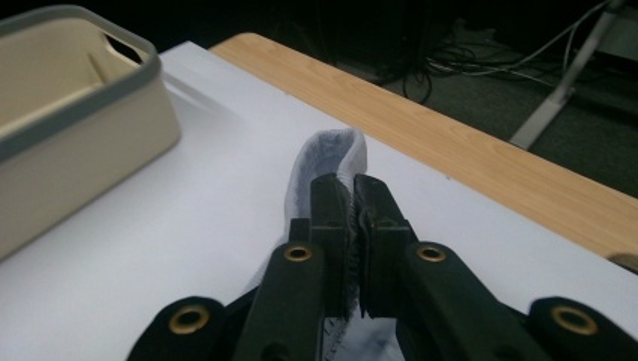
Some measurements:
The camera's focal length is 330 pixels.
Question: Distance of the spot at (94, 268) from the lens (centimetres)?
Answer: 24.3

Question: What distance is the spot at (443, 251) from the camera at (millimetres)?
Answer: 72

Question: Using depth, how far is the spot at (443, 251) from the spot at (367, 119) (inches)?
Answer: 12.2

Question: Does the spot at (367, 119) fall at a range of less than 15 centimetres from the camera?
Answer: no

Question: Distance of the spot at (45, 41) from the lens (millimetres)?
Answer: 341

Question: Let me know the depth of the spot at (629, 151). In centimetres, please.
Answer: 118.9

